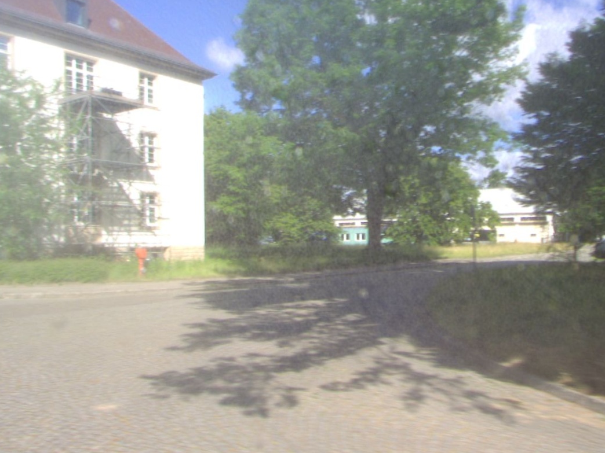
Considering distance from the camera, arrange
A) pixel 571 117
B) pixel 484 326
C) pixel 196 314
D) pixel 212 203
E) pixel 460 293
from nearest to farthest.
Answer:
1. pixel 484 326
2. pixel 196 314
3. pixel 460 293
4. pixel 571 117
5. pixel 212 203

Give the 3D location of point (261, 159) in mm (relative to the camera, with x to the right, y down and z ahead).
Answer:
(-1903, -3024, 27177)

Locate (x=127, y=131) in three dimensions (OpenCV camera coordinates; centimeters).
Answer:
(-1010, -532, 3421)

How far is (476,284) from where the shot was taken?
15181mm

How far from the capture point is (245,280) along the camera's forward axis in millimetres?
21149

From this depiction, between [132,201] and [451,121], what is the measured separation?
18.8 m

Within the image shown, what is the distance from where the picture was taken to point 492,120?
33.6m

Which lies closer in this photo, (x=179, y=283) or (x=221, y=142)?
(x=179, y=283)

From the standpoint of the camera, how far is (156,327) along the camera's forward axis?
9977 mm

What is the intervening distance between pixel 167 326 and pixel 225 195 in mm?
46159

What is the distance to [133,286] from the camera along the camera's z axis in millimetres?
19106

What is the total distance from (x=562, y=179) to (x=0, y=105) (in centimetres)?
1970

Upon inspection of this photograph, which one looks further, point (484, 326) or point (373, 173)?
point (373, 173)

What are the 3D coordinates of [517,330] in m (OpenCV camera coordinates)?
(3.22, 1.49, 8.26)

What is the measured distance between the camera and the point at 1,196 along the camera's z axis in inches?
863

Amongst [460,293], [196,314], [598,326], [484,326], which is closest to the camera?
[598,326]

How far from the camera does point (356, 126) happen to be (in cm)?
3197

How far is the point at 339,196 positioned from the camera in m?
35.7

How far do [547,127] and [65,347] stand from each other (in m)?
18.2

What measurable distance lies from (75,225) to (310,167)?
13.5 metres

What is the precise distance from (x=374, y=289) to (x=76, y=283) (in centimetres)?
989

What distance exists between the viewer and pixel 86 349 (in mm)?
8138

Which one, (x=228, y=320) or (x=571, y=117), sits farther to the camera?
(x=571, y=117)
